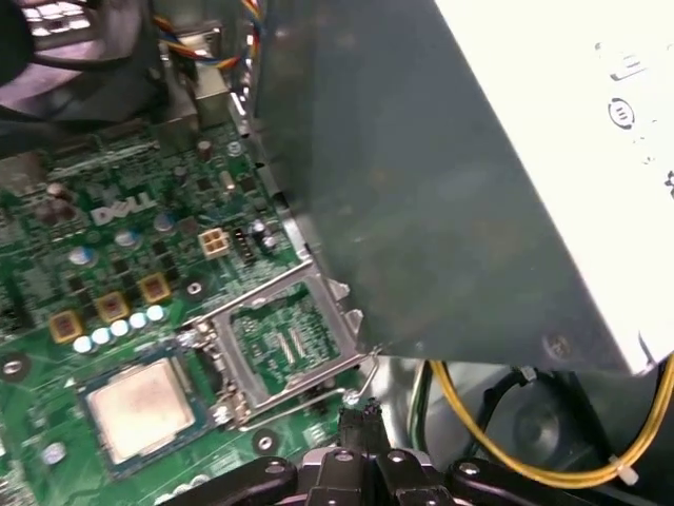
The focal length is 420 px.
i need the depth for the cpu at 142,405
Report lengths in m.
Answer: 0.169 m
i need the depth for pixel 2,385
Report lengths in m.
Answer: 0.163 m
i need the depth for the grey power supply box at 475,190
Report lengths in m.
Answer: 0.084 m
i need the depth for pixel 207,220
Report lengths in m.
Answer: 0.197 m
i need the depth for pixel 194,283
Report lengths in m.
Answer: 0.189 m
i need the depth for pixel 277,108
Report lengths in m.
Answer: 0.171 m
